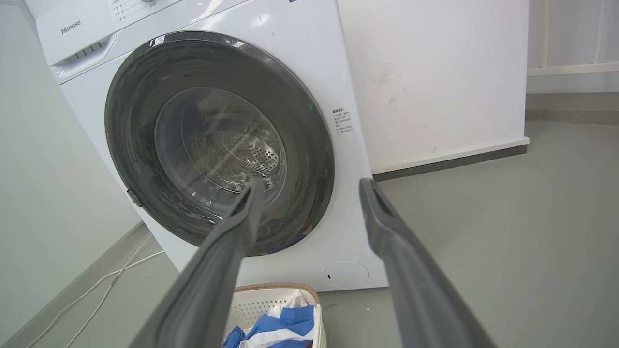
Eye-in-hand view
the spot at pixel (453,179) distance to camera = 988 mm
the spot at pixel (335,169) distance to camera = 480 mm
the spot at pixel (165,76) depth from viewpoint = 422 mm
